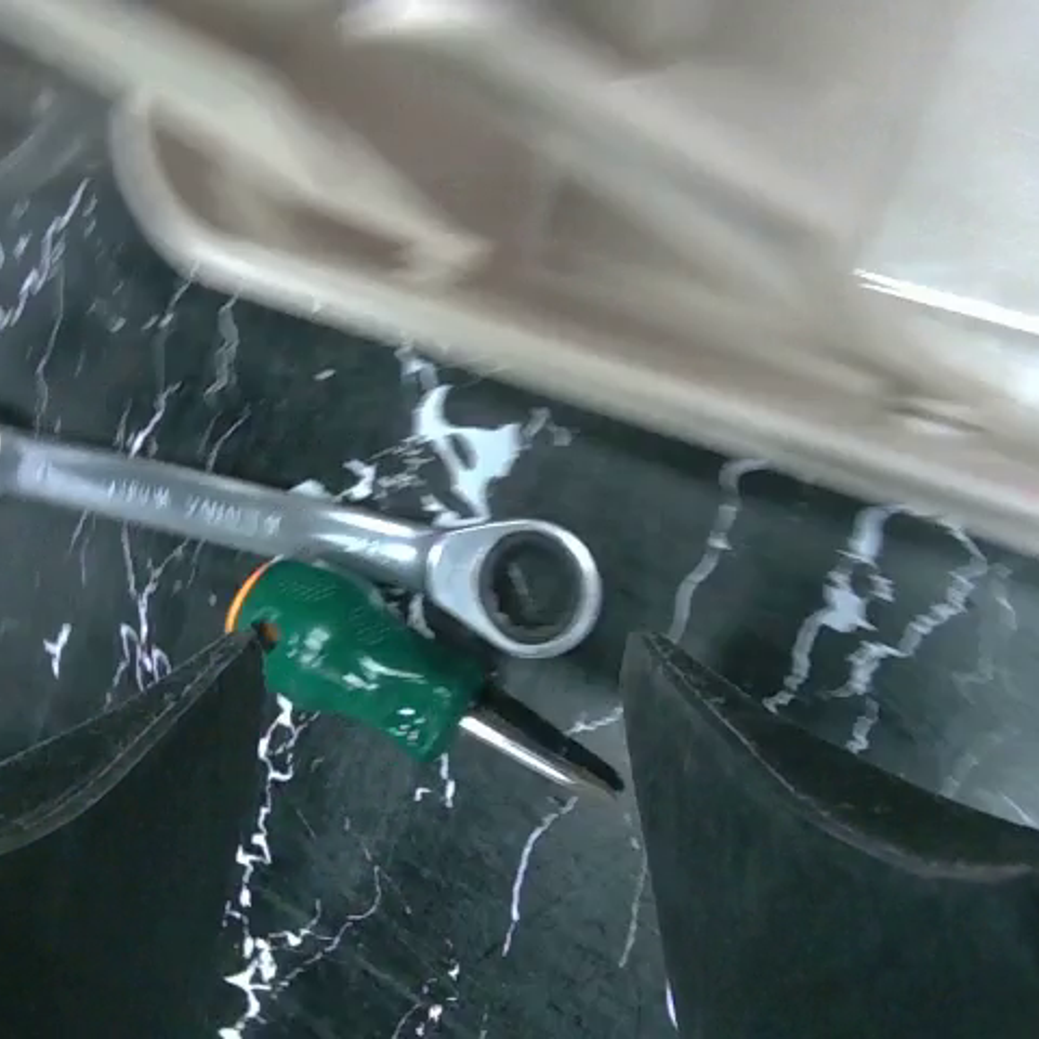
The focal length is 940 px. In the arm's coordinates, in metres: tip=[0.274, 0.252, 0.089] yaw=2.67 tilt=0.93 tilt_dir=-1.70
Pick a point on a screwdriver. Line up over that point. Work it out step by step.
Screwdriver: at (358, 669)
Where the gripper would land: (563, 606)
Error right in the picture ~ -0.043 m
Error up in the picture ~ -0.015 m
Picture right, in the arm's axes = (cos(yaw), sin(yaw)) = (cos(2.67), sin(2.67)) = (-0.891, 0.454)
Picture up, in the arm's axes = (-sin(yaw), cos(yaw)) = (-0.454, -0.891)
Move = error right * picture right + error up * picture up = -0.043 * (-0.891, 0.454) + (-0.015) * (-0.454, -0.891) = (0.045, -0.006) m
Goal = tip + move = (0.274, 0.252) + (0.045, -0.006) = (0.319, 0.246) m
Length of the move = sqrt(0.045**2 + (-0.006)**2) = 0.045 m
Lined up before the move (within 0.02 m)? 0.045 >= 0.02, so no
